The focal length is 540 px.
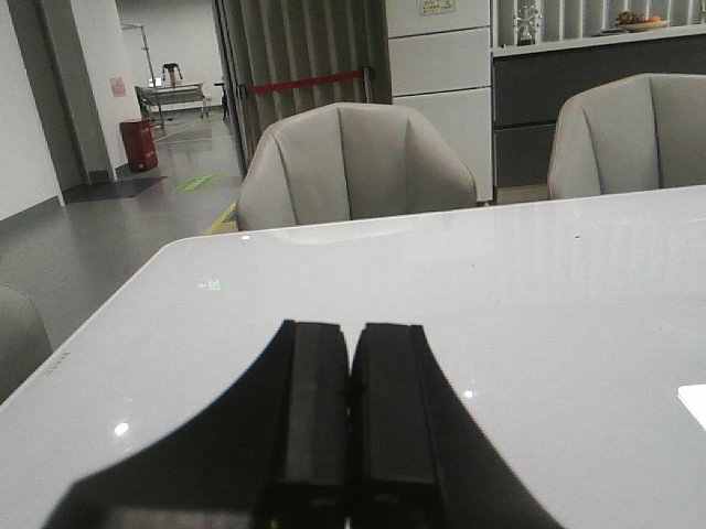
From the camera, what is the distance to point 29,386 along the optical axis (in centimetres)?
51.9

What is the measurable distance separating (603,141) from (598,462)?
832 mm

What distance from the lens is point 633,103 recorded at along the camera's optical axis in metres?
1.059

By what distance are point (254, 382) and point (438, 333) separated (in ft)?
1.485

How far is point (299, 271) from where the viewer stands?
0.723 metres

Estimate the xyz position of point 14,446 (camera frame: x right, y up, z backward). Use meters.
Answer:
(-0.268, -0.164, -0.430)

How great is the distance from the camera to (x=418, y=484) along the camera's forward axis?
71 millimetres

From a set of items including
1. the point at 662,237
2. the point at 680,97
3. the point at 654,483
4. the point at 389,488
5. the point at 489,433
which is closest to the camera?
the point at 389,488

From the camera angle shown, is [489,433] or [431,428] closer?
[431,428]

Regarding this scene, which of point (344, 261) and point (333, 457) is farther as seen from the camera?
point (344, 261)

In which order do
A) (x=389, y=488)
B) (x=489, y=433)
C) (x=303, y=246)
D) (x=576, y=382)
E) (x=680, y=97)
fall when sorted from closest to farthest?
(x=389, y=488)
(x=489, y=433)
(x=576, y=382)
(x=303, y=246)
(x=680, y=97)

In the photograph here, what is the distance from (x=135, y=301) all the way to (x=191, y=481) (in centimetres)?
67.6

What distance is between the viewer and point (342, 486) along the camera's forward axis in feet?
0.237

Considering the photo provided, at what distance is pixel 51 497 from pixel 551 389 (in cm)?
37.0

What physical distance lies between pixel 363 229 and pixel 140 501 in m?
0.807

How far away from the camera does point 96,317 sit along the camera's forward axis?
0.654 metres

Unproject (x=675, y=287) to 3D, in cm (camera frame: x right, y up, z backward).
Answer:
(33.4, -4.9, -56.6)

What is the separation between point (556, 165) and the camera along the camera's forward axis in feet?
3.286

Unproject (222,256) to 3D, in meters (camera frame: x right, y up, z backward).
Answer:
(-0.200, -0.025, -0.820)

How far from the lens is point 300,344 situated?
10.7 centimetres

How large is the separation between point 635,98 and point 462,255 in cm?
61.0

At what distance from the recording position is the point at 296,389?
92 millimetres

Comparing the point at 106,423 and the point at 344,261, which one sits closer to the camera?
the point at 106,423
